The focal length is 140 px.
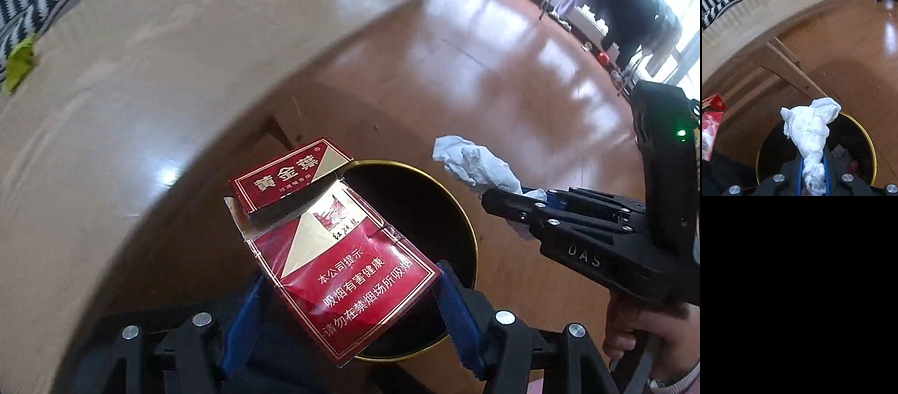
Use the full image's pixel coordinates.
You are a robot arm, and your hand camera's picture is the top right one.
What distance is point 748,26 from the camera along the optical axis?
233mm

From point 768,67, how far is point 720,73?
152mm

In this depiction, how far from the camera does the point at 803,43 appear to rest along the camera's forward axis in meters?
0.880

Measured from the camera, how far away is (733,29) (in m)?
0.270

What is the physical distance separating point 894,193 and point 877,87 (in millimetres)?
608

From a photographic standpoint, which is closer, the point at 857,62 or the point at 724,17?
the point at 724,17

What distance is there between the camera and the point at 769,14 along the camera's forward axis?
0.754 feet

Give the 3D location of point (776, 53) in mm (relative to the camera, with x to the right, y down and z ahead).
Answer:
(-50, -93, 290)

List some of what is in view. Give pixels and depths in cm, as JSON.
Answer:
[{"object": "crumpled white tissue", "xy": [812, 126], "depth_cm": 11.5}]

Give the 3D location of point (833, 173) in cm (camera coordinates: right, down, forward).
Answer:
(2.0, 4.5, 7.7)

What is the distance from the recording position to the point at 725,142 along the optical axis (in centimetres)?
71.6

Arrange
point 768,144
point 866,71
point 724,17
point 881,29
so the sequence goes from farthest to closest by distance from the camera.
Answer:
1. point 881,29
2. point 866,71
3. point 724,17
4. point 768,144

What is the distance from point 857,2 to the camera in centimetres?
103.5

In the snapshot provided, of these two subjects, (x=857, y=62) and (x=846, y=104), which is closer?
(x=846, y=104)

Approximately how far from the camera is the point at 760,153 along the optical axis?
0.291 metres

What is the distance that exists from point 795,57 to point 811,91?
1.443 ft

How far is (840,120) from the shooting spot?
30.2 cm

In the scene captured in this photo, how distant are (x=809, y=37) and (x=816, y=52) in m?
0.175
